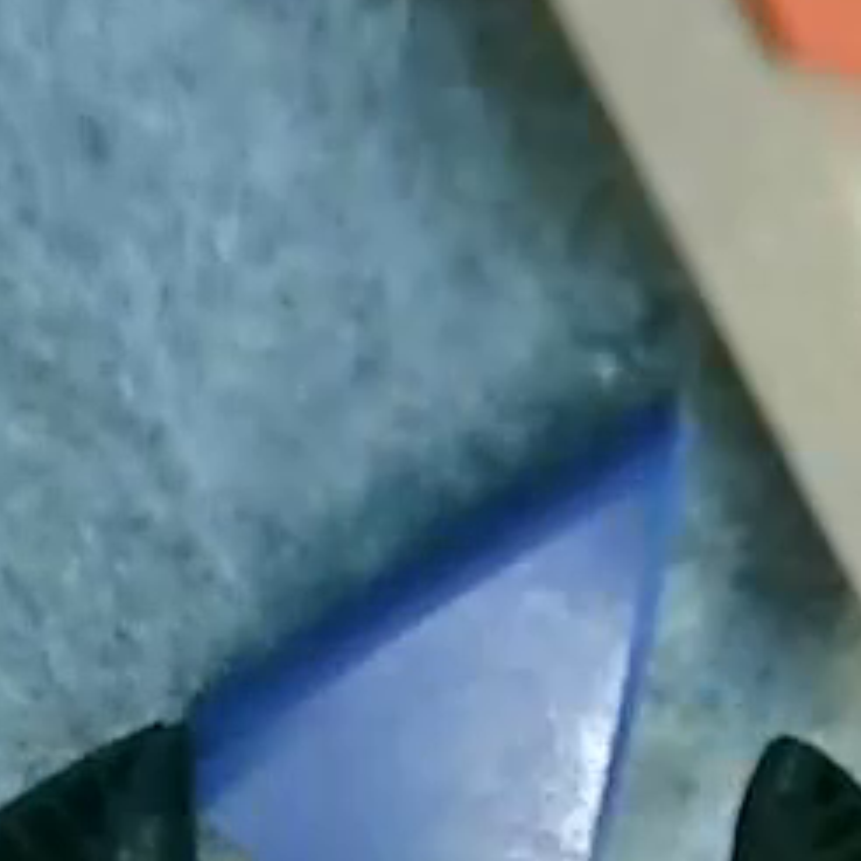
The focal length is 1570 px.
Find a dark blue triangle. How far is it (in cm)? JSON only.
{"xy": [484, 740], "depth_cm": 11.6}
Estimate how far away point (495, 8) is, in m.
0.099
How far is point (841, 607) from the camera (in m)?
0.118
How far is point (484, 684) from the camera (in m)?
0.114
